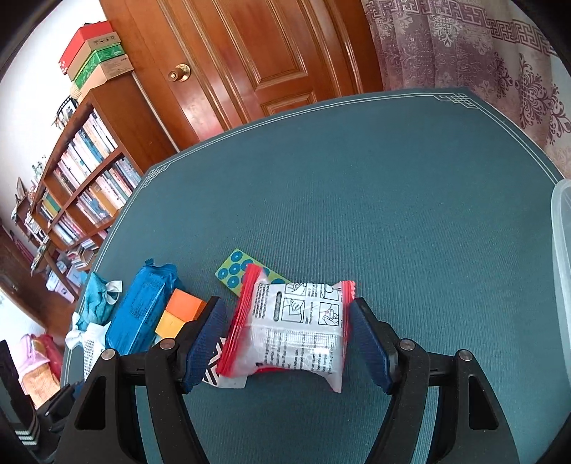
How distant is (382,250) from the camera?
0.477ft

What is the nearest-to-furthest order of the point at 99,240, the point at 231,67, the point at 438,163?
the point at 438,163 → the point at 231,67 → the point at 99,240

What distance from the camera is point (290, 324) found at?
10.3cm

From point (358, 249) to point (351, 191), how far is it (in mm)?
63

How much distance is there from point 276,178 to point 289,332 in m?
0.18

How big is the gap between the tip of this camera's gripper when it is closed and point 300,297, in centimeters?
2.1

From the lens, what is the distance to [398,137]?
0.700 ft

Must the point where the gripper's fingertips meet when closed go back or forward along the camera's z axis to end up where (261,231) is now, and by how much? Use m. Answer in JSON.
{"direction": "forward", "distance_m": 0.068}

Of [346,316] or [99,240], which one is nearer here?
[346,316]

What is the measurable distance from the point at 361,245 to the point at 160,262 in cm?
21.4

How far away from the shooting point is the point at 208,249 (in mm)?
207

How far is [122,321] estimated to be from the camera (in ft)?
0.42

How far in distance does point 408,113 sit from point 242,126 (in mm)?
302

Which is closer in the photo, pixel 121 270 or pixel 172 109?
pixel 121 270

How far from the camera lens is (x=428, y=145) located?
0.627ft

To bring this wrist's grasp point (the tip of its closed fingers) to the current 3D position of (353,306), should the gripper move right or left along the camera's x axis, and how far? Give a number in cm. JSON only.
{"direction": "right", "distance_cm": 3.3}

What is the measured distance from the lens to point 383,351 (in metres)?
0.07

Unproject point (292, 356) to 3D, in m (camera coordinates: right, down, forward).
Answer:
(0.003, 0.056, 0.096)

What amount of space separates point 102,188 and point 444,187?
4.009 ft

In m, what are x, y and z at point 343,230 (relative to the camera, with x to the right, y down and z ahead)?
(0.045, -0.008, 0.167)

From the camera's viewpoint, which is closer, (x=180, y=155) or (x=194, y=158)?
(x=194, y=158)

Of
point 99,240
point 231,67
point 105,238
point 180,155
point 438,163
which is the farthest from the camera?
point 99,240

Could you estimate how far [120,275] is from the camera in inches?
9.58

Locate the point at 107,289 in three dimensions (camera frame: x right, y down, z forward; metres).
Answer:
(-0.213, 0.057, 0.192)

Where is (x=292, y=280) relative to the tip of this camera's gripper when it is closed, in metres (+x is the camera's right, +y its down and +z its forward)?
(0.003, -0.008, 0.027)

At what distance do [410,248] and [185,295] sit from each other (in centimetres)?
16.2

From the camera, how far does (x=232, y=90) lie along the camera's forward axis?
0.62 m
